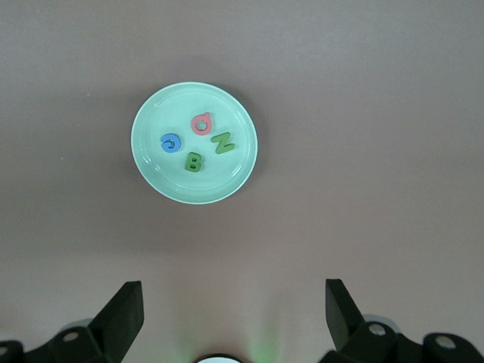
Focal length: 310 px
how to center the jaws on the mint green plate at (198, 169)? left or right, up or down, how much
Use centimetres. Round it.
You'd go 8 cm to the left and 2 cm up.

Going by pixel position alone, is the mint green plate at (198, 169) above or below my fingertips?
In the photo, the mint green plate at (198, 169) is above the fingertips.

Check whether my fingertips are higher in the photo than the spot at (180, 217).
No.

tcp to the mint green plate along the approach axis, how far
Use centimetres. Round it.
Approx. 36 cm.

